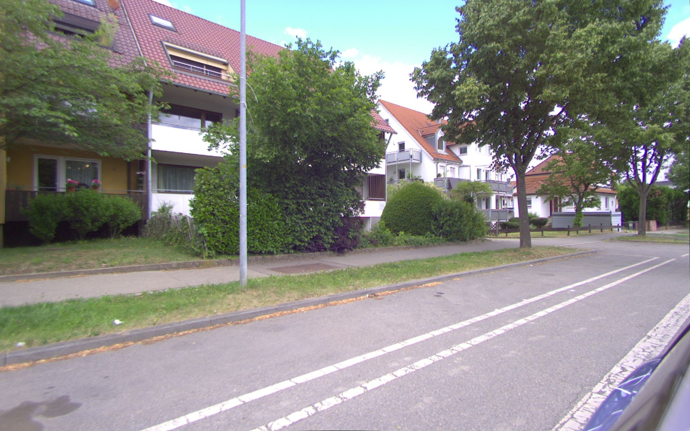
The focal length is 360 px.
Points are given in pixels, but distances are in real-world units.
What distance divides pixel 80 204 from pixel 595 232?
31697 mm

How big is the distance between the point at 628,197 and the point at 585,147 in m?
21.8

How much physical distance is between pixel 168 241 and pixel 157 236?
1584 millimetres

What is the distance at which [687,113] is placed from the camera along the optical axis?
19987 millimetres

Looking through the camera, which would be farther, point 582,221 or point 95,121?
point 582,221

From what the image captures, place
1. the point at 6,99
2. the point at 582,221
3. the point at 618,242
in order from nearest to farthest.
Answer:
the point at 6,99, the point at 618,242, the point at 582,221

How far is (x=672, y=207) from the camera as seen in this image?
38993 mm

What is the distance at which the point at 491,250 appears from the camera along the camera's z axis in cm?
1281

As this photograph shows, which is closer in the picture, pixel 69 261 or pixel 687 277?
pixel 69 261

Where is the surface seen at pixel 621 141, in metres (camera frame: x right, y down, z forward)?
(17.44, -4.18, 22.10)

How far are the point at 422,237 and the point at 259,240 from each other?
7453mm

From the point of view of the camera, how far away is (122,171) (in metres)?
15.4

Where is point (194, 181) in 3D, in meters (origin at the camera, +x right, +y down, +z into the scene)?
(-3.90, -0.76, 9.56)

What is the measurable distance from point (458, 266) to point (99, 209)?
1176 cm

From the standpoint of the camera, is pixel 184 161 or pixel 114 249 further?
pixel 184 161

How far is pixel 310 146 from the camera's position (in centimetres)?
1051

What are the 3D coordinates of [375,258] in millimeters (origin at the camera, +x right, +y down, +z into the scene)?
(1085, 1386, 11040)

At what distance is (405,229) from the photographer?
53.1 ft

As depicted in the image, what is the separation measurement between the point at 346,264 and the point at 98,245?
7425 mm

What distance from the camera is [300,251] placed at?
1070 cm

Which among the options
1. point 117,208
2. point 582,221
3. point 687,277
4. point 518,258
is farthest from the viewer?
point 582,221

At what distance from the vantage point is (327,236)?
11266 millimetres

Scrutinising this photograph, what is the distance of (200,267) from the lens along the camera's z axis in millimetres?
8721
